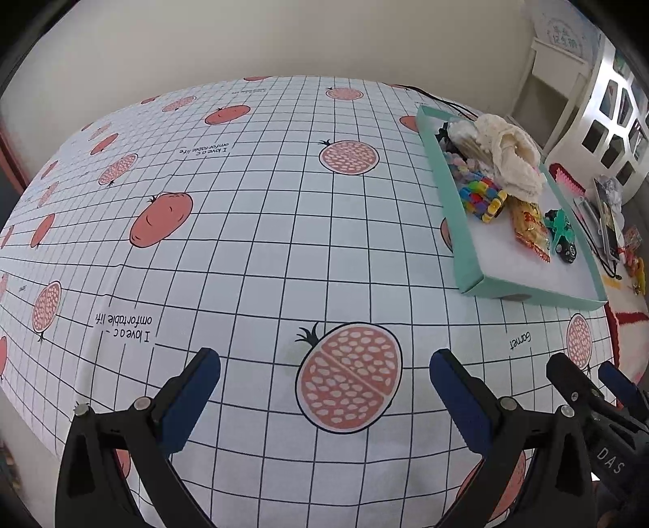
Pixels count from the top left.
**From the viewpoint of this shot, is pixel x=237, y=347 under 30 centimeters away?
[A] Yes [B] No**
A

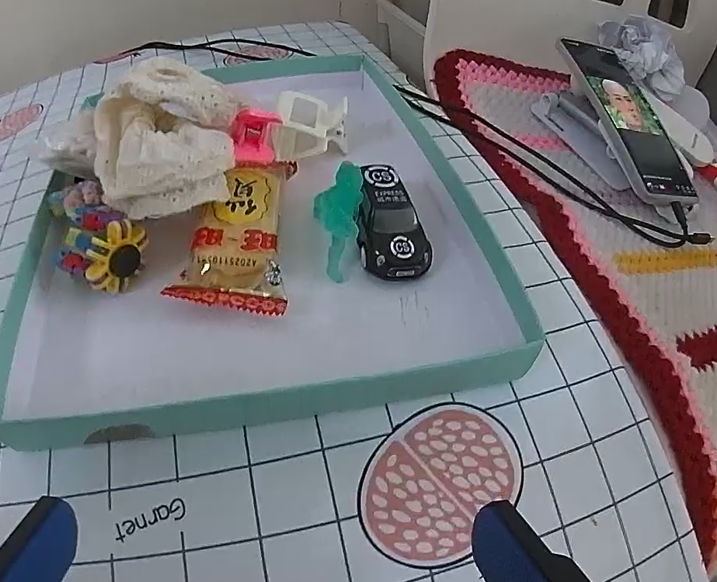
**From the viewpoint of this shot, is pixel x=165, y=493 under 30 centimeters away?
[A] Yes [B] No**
A

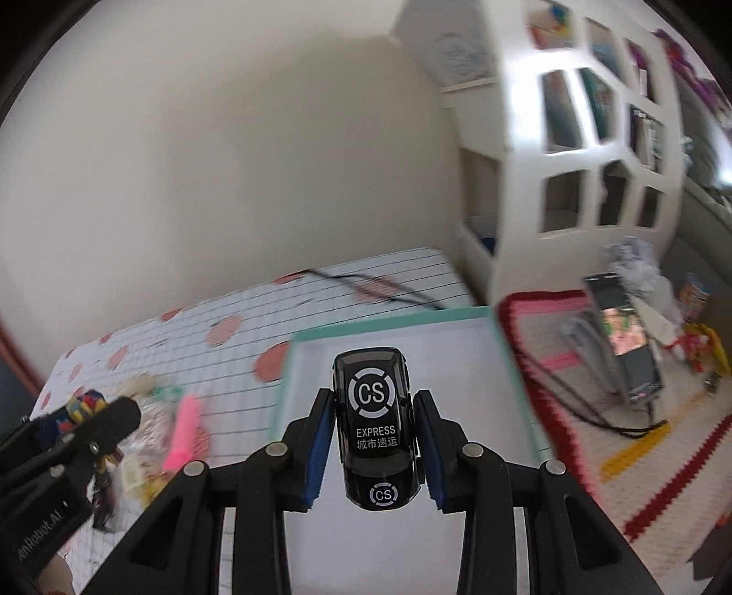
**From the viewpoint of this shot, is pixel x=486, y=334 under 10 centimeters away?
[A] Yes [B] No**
B

